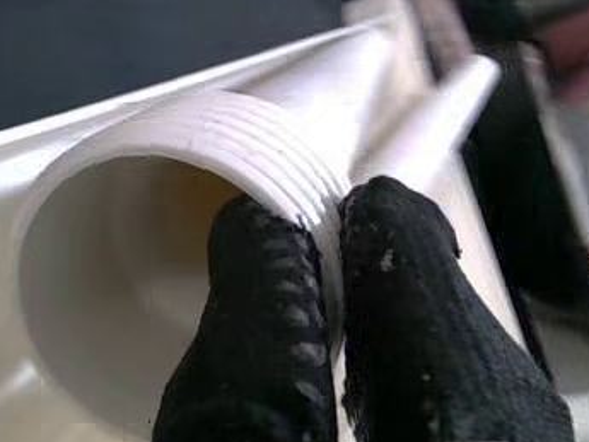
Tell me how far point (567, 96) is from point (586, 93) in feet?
0.11

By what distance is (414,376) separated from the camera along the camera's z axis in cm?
6.3

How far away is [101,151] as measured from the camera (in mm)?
88

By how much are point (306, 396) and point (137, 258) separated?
0.07 m

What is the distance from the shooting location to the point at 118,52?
0.20 metres

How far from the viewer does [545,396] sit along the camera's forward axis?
64mm

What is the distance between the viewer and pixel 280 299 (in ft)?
0.22

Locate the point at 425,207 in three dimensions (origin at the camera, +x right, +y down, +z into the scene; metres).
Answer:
(0.016, -0.002, 0.086)

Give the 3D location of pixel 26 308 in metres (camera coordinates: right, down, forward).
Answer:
(-0.039, 0.012, 0.099)

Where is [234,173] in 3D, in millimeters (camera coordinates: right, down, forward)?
(-7, -6, 83)

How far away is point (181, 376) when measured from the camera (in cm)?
6.3

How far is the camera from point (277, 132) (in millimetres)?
93

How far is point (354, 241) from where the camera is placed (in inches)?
3.20

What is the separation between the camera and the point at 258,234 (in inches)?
2.99
